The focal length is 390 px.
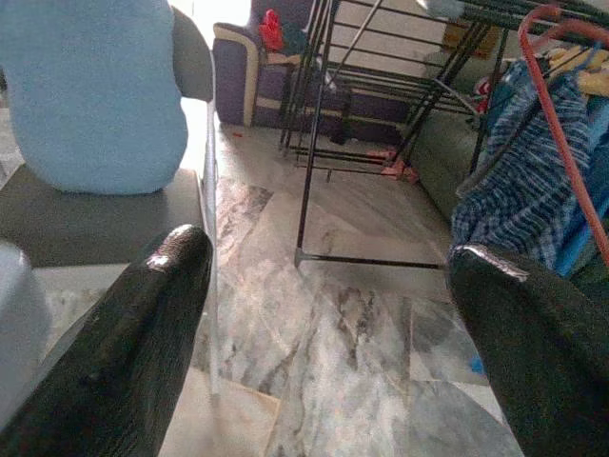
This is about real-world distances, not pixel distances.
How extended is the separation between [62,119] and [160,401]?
74.4cm

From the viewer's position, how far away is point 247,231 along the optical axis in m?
1.363

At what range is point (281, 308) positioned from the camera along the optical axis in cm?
112.5

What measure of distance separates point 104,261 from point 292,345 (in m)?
0.574

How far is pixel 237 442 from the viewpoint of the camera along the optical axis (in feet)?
2.691

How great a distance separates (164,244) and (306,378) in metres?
0.959

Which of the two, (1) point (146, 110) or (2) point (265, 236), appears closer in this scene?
(1) point (146, 110)

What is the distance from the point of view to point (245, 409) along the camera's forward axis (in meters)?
0.877

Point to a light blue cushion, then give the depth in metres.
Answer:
(91, 86), 0.661 metres

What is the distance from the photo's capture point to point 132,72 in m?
0.675

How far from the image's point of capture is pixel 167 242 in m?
0.085

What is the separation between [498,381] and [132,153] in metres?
0.755

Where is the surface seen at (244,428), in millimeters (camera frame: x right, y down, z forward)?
(-138, 437, 843)

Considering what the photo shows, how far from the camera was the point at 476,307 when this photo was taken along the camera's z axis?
0.090 metres

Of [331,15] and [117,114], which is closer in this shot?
[117,114]

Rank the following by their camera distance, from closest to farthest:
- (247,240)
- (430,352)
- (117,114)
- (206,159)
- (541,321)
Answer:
(541,321), (117,114), (206,159), (430,352), (247,240)

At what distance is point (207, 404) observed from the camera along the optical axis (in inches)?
34.23

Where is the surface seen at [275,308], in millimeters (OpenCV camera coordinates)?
(-92, 232, 1121)
